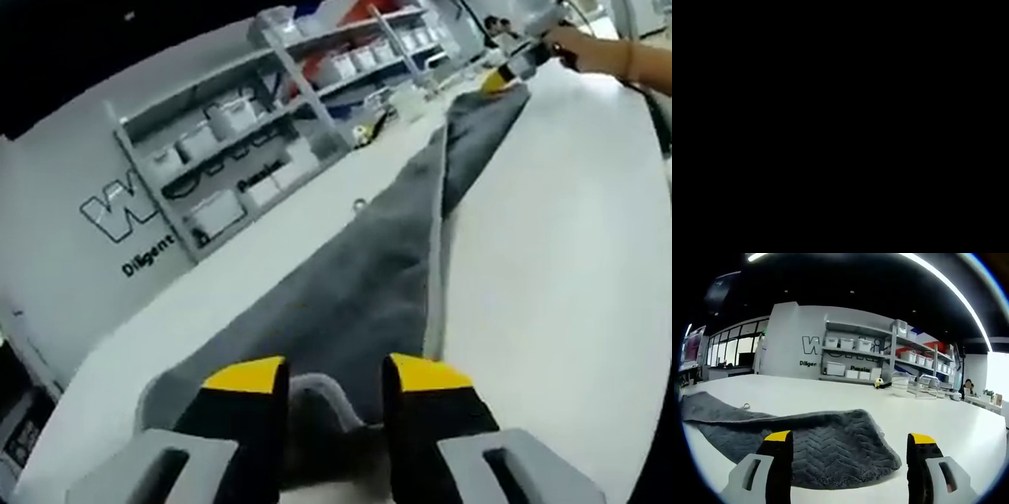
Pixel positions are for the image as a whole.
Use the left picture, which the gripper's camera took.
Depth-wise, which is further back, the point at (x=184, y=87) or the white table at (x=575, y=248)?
point at (x=184, y=87)
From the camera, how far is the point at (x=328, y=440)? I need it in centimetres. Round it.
13
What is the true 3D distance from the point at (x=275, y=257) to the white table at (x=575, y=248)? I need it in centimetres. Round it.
42
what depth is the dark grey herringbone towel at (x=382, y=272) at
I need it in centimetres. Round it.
25
